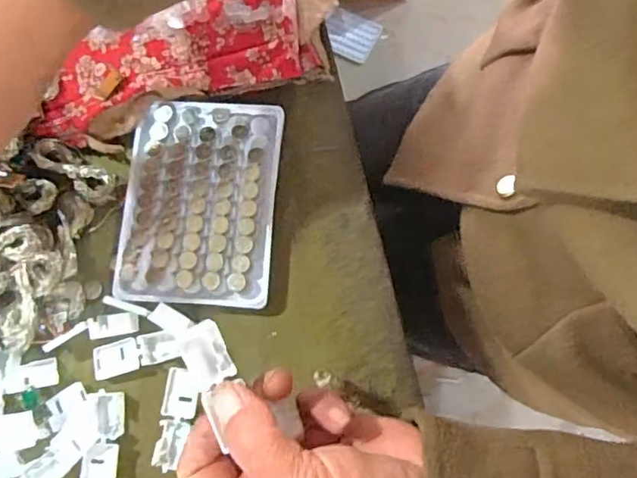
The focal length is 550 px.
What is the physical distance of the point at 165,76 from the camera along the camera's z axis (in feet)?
1.142

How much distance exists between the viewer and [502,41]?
0.407 m

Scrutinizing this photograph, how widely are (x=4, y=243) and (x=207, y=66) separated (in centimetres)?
16.4

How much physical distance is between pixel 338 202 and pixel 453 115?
183mm

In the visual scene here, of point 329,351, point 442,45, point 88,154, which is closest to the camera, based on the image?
point 329,351

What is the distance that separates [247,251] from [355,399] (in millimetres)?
106

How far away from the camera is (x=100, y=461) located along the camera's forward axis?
0.316m

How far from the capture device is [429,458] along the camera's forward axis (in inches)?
9.15

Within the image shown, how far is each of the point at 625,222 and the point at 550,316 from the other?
0.131 meters

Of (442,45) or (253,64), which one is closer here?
(253,64)

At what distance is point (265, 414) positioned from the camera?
0.227 m

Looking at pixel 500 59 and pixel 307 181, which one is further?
pixel 500 59

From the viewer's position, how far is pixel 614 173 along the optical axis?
0.769 feet

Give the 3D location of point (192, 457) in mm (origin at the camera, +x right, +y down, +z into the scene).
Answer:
(-56, 98, 249)

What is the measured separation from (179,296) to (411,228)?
0.270 metres

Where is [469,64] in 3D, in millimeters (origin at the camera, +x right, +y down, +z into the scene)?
(139, -160, 504)

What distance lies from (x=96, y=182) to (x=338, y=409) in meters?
0.217

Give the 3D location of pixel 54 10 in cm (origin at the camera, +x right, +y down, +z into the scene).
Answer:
(-10.8, -9.4, 23.0)

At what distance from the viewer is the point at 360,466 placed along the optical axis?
223 millimetres

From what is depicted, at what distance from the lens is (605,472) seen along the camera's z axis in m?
0.233

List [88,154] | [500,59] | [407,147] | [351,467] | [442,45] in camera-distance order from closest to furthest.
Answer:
[351,467]
[88,154]
[500,59]
[407,147]
[442,45]

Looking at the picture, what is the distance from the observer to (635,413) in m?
0.344
